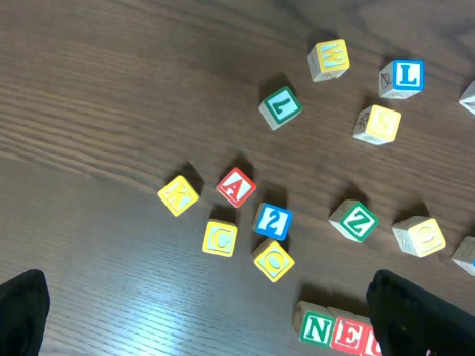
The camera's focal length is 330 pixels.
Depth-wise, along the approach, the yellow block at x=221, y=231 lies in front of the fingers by 19.5 cm.
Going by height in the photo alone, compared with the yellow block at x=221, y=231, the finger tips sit lower.
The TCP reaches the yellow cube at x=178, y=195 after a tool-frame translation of 2.6 cm to the left, 9.2 cm down and 21.2 cm forward.
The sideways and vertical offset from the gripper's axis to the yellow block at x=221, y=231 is 1.6 cm to the right and 12.2 cm down.
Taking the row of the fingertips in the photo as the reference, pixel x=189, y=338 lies below it.
